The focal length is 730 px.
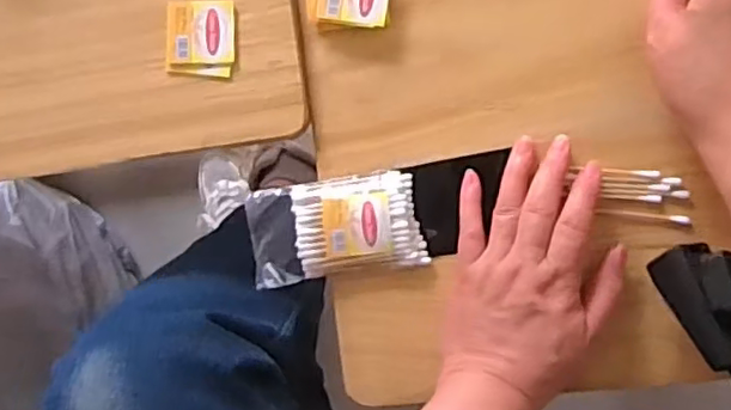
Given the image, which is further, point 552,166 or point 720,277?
point 552,166

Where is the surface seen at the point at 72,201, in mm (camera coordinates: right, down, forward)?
(-409, -5, 1018)

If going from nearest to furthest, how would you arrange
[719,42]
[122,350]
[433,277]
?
1. [719,42]
2. [122,350]
3. [433,277]

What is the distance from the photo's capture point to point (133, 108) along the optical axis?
48.3 centimetres

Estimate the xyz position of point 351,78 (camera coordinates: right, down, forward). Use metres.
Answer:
(-0.009, -0.082, 0.471)

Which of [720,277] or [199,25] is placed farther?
[199,25]

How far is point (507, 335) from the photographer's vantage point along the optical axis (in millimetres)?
425

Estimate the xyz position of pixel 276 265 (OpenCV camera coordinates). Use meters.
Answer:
(-0.058, 0.040, 0.478)

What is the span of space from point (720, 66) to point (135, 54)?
0.353 metres

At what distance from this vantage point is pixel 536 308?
1.368ft

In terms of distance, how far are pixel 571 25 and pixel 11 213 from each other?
2.540 feet

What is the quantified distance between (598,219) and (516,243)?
0.195 feet

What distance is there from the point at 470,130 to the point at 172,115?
0.645 ft

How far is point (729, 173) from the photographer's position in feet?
1.236

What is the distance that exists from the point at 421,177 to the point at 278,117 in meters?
0.102

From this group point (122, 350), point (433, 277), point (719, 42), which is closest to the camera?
point (719, 42)

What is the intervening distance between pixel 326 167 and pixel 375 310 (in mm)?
99

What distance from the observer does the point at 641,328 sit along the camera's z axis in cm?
45.4

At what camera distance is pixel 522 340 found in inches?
16.51

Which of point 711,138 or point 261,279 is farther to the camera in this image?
point 261,279

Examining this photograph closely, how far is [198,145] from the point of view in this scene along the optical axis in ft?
1.623

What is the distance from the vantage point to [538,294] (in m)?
0.418

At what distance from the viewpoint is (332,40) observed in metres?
0.470
